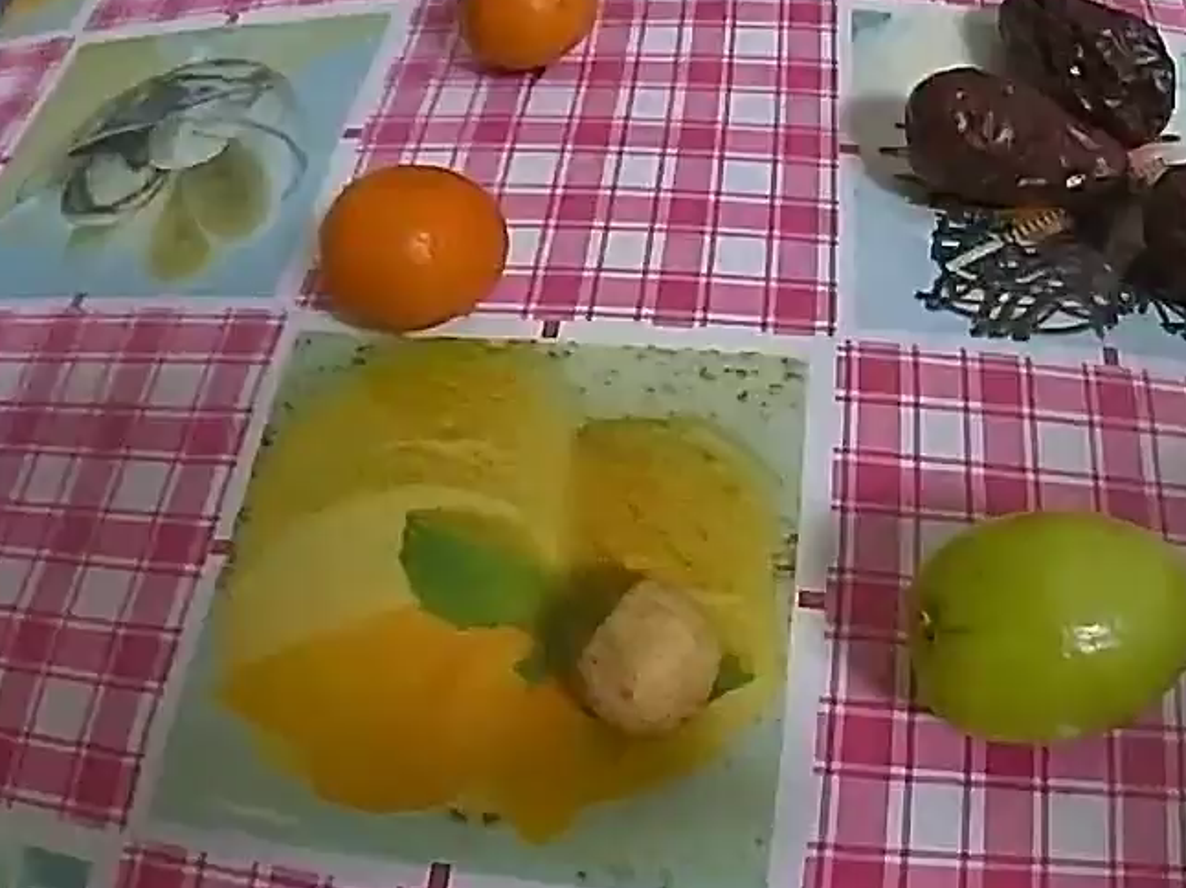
(1) Please report the distance between the lens and the small brown-yellow fruit at (652,657). A rough figure will do. Tell me briefly.
Solution: Roughly 19 cm from the viewpoint.
(2) Where along the depth axis is the green fruit at (1051,624), counting from the camera? A rough figure will do. Answer in a sentence.
Solution: The depth is 16 cm.
(3) How far into the scene is the small orange at (408,235), counting from the camera? A rough figure will do. Tell me briefly.
Solution: Looks like 22 cm.
